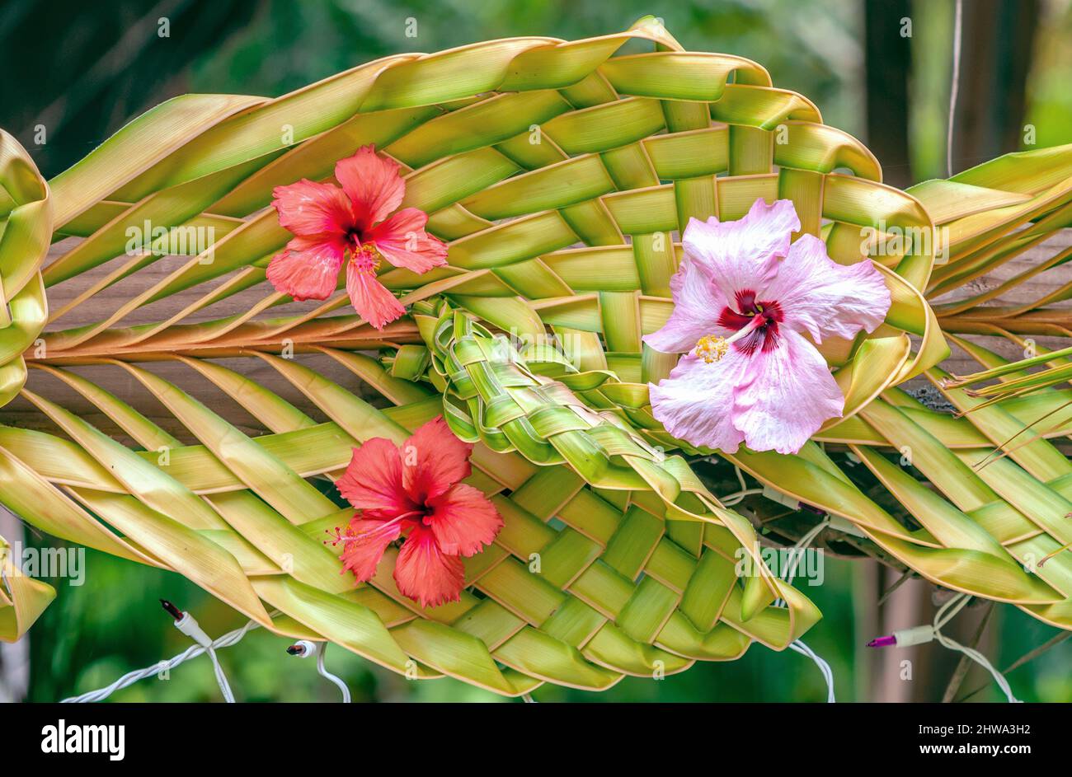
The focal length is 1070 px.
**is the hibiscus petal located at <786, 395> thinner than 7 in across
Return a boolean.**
true

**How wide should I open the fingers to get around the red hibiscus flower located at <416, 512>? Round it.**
About 4 in, judging by the image.

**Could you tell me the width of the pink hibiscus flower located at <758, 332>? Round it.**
About 6 in.

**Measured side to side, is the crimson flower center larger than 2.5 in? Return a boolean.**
false

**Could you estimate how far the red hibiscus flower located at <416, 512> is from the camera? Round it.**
That's 28 in.

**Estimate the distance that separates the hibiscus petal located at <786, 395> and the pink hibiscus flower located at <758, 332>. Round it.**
About 2 in.

